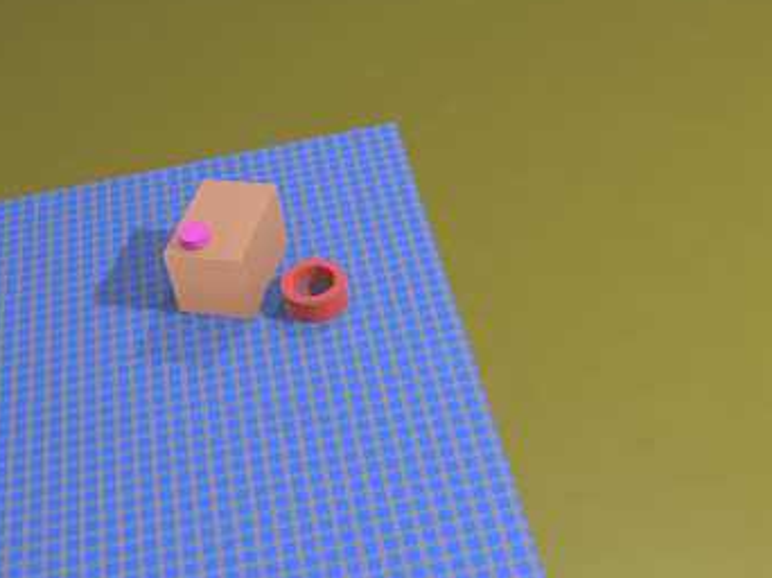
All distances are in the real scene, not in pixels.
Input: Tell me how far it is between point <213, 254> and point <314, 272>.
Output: 80 millimetres
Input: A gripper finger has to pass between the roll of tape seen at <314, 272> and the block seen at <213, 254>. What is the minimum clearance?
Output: 17 millimetres
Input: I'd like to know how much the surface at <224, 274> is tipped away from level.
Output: 90°
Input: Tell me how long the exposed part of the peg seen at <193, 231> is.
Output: 9 millimetres
